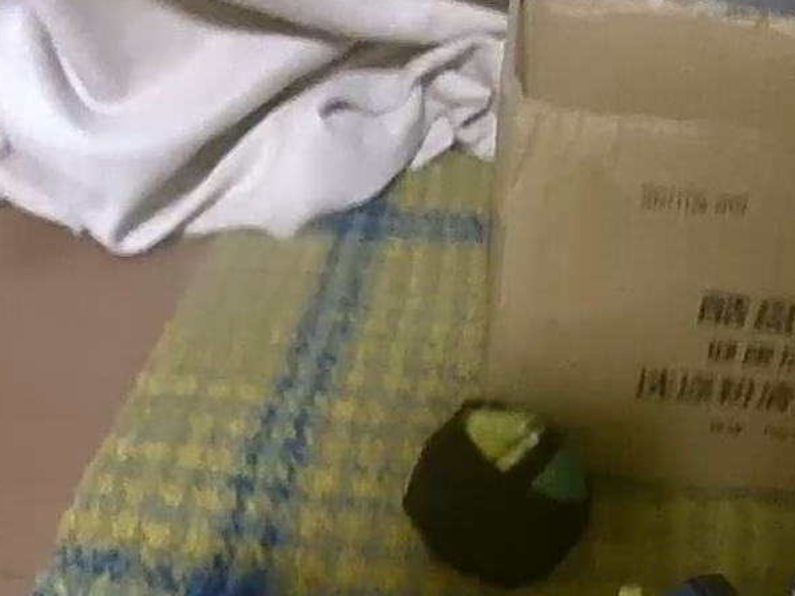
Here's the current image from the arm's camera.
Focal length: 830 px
the dark round toy grip opening: 5.9 cm
camera range to the dark round toy: 24.9 cm
the cardboard box distance to camera: 22.5 cm
